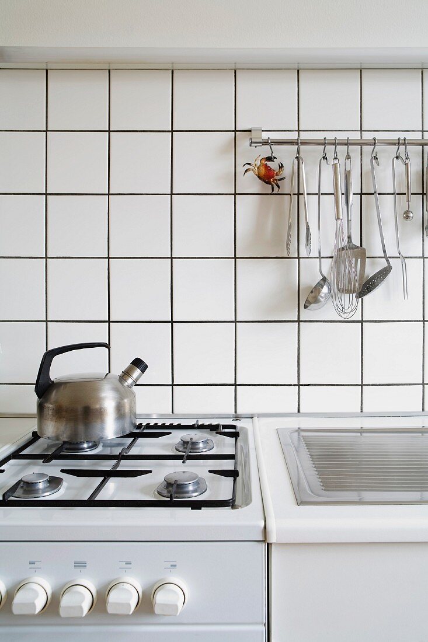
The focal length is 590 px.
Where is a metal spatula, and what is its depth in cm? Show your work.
Location: (351, 246)
Endpoints: (347, 153), (356, 293)
Span in pixels = √((356 − 347)² + (293 − 153)²) = 140 px
True span ≈ 33.3 cm
Distance from the camera = focal length × true span / span in pixels = 590 × 33.3 / 140 = 140.3 cm
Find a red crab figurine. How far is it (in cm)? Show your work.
Location: (266, 171)
Endpoints: (245, 162), (284, 180)
Span in pixels = √((284 − 245)² + (180 − 162)²) = 43 px
True span ≈ 10.0 cm
Distance from the camera = focal length × true span / span in pixels = 590 × 10.0 / 43 = 137.2 cm
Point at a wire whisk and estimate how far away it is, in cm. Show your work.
Location: (343, 258)
Endpoints: (334, 149), (346, 318)
Span in pixels = √((346 − 334)² + (318 − 149)²) = 169 px
True span ≈ 40.3 cm
Distance from the camera = focal length × true span / span in pixels = 590 × 40.3 / 169 = 140.7 cm
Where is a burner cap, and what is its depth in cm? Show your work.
Location: (182, 485)
Endpoints: (157, 487), (205, 483)
Span in pixels = √((205 − 157)² + (487 − 483)²) = 48 px
True span ≈ 8.4 cm
Distance from the camera = focal length × true span / span in pixels = 590 × 8.4 / 48 = 103.2 cm
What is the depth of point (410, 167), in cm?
144.6
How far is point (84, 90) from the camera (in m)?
1.43
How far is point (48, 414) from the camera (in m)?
1.17
